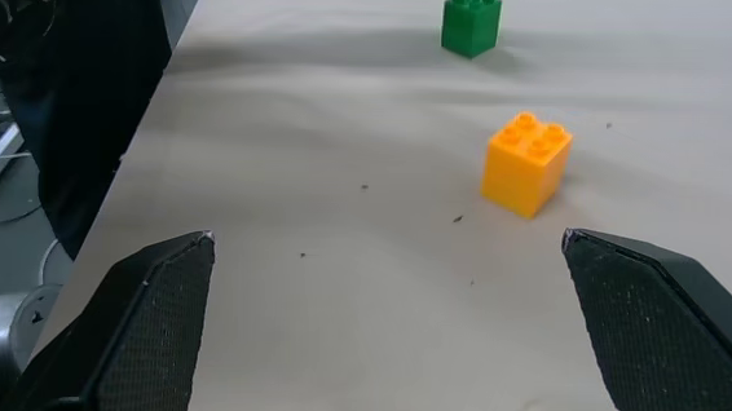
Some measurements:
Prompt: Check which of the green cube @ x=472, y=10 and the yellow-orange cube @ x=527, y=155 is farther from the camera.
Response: The farther one is the green cube.

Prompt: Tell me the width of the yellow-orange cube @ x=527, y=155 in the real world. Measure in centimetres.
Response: Just about 4.0 centimetres.

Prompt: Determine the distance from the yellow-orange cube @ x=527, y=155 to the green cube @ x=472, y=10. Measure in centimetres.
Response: Close to 15.9 centimetres.

